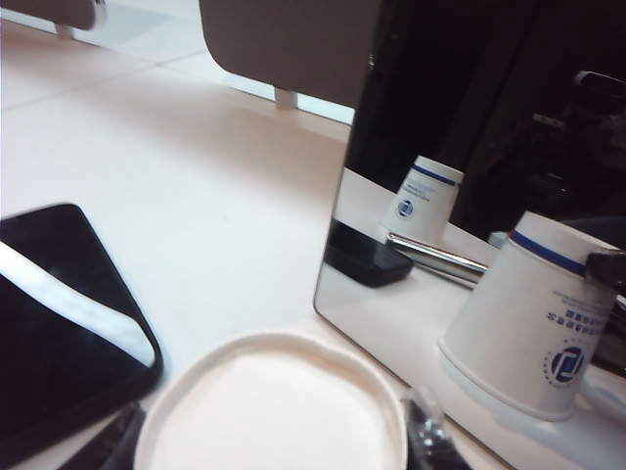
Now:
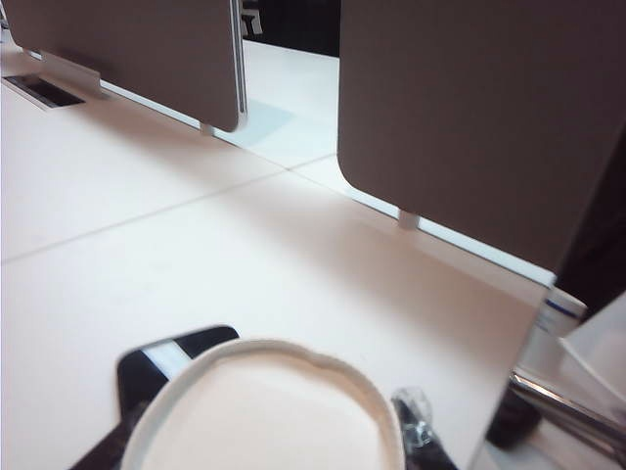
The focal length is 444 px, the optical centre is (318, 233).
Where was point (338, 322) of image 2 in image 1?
[208, 192]
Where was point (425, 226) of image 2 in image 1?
[304, 105]
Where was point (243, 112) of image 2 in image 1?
[98, 3]
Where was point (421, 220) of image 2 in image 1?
[299, 98]
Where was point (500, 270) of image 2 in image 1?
hidden
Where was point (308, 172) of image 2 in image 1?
[183, 67]
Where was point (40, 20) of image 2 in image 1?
out of view
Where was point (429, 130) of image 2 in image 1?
out of view
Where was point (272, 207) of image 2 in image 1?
[140, 99]
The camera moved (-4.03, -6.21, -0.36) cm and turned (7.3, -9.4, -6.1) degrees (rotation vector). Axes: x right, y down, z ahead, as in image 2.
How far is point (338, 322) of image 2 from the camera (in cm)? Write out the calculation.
Same point in image 1: (208, 192)
Lens distortion: small
Corrected for the turn = (208, 192) rotated by (-7.3, 9.4, 6.1) degrees = (285, 242)
Parallax in y = 242 - 322 = -80 px
Pixels from centre = 242 - 233 = 9 px
Depth = (focal length × move down - pixels from centre × move ahead) / parallax = (444 × (-6.21) - 9 × (-0.36)) / (-80) = (-2757.24 - (-3.24)) / (-80) = -2754 / (-80) = 34.4 cm
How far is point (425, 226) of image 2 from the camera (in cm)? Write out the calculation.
Same point in image 1: (304, 105)
Lens distortion: small
Corrected for the turn = (304, 105) rotated by (-7.3, 9.4, 6.1) degrees = (387, 167)
Parallax in y = 167 - 226 = -59 px
Pixels from centre = 167 - 233 = -66 px
Depth = (focal length × move down - pixels from centre × move ahead) / parallax = (444 × (-6.21) - (-66) × (-0.36)) / (-59) = (-2757.24 - 23.76) / (-59) = -2781 / (-59) = 47.1 cm
